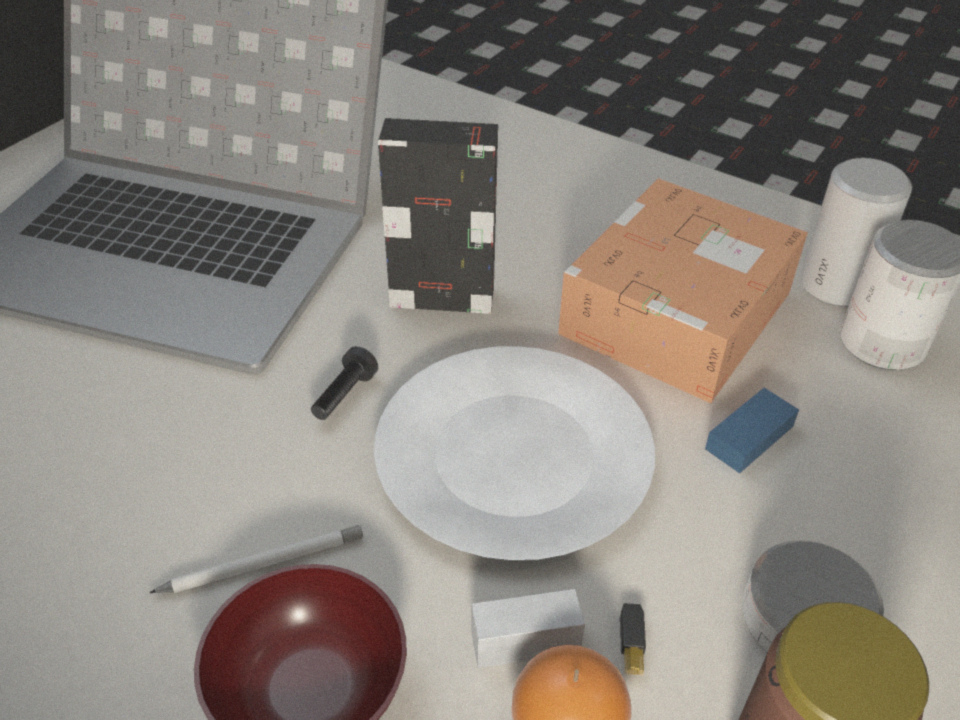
**what is distance of the block located at (525, 626) to the camera**
Roughly 23.7 in.

**Estimate the distance that separates the plug located at (632, 638) and the block located at (525, 626).**
Just about 3.0 in.

**Given the spot at pixel (920, 186) and the plug located at (632, 638), return the one closer to the camera.**
The plug located at (632, 638) is in front.

**Would you say the laptop located at (199, 173) or the can located at (851, 226) is farther from the camera?**
The laptop is further away.

**The can located at (851, 226) from the laptop located at (199, 173), distance?**
Best guess: 25.1 in.

**The spot at pixel (217, 529) vs the spot at pixel (216, 222), which is nearer the lens?**
The spot at pixel (217, 529) is nearer the lens.

**Roughly how far is the spot at pixel (920, 186) from the spot at pixel (18, 224) in the actual scene?**
~92.5 in

